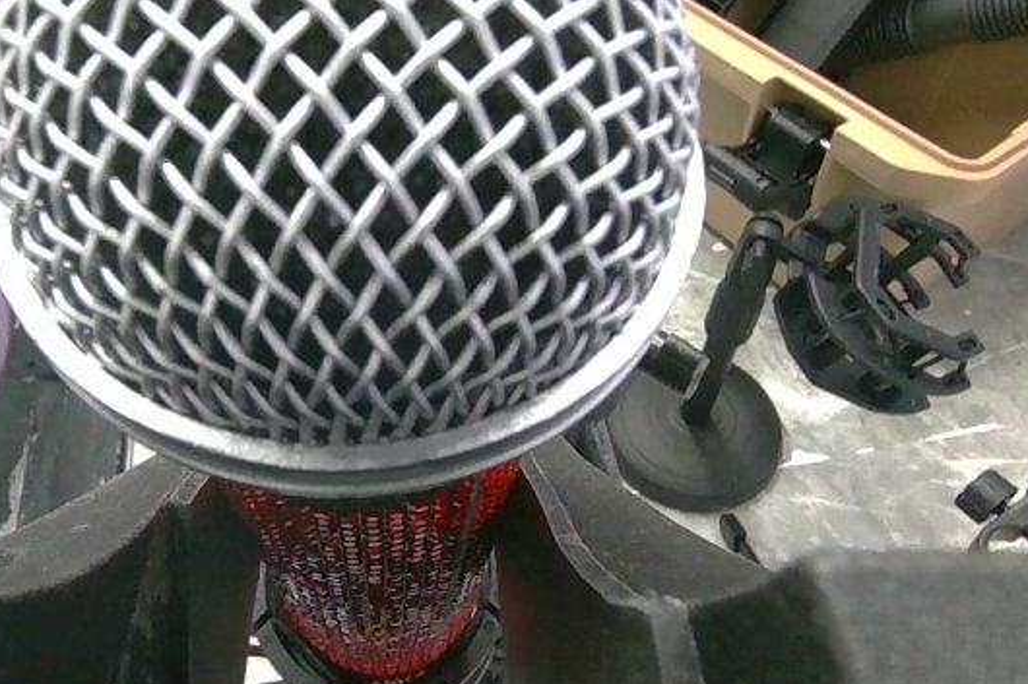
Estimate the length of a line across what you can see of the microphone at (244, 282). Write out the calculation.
Physical size ≈ 5.9 cm
Edges: (0, 282), (681, 282)
Size in the image = 681 - 0 = 681 px
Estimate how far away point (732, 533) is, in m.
0.473
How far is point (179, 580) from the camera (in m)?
0.091
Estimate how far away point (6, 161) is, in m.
0.066
